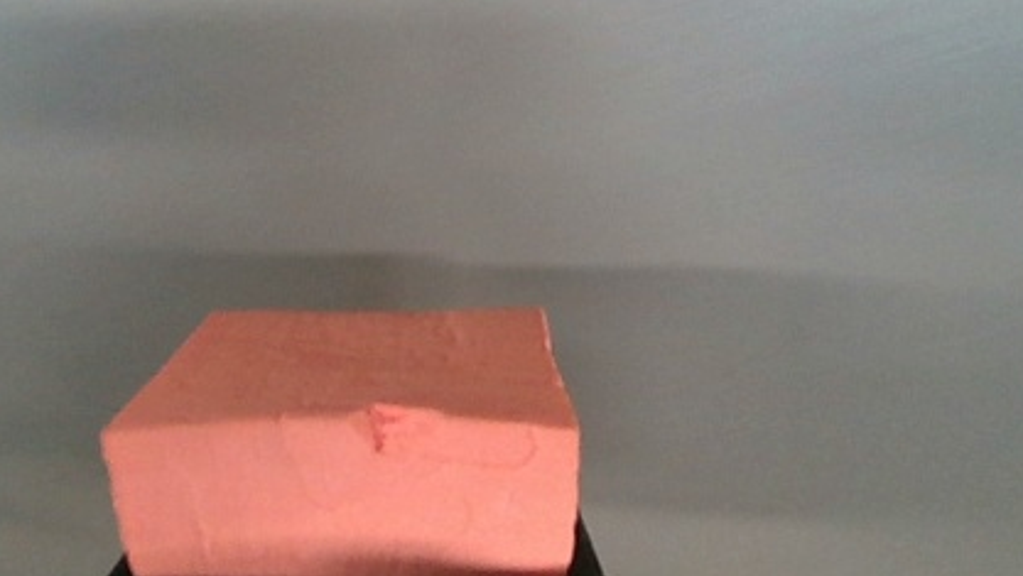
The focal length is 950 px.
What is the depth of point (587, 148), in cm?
22.8
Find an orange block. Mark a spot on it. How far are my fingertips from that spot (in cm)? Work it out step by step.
Where the fingertips would meet: at (368, 538), depth ≈ 16.4 cm
Orange block: at (344, 488), depth ≈ 12.6 cm
Forward = object depth − fingertip depth = 12.6 − 16.4 = -3.8 cm
Right of the fingertips ≈ -0.1 cm
Down from the fingertips ≈ -2.0 cm
Distance = √(forward² + right² + down²) = √((-3.8)² + (-0.1)² + (-2.0)²) = 4.3 cm
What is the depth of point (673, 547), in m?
0.245
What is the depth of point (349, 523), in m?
0.127
